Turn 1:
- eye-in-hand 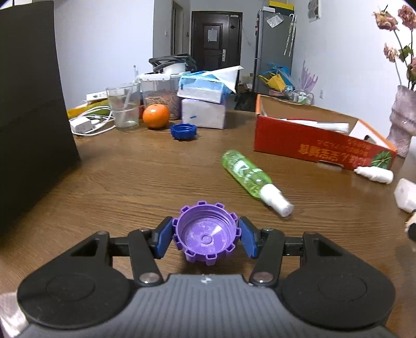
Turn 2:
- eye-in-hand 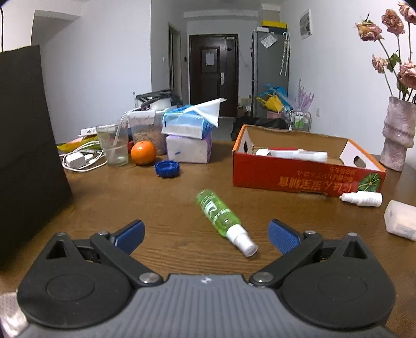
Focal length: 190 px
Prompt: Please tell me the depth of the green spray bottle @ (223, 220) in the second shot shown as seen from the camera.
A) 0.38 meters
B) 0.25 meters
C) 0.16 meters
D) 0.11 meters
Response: B

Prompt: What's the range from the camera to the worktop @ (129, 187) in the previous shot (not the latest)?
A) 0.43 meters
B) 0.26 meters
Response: B

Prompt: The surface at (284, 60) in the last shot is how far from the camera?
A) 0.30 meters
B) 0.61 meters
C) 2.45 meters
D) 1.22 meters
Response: C

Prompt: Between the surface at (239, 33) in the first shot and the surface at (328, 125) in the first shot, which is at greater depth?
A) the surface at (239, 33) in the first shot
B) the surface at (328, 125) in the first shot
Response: A

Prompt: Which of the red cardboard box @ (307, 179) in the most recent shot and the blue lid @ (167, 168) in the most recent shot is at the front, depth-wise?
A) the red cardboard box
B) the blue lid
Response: A

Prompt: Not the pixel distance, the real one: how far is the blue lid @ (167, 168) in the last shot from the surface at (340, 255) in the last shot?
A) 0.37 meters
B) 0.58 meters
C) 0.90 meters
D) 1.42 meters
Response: A

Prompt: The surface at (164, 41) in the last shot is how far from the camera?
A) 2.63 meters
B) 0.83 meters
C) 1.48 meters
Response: A

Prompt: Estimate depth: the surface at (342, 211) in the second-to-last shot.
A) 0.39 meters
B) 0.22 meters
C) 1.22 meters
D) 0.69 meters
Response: B

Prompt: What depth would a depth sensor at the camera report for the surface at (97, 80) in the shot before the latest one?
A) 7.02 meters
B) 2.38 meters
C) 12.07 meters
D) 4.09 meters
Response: B

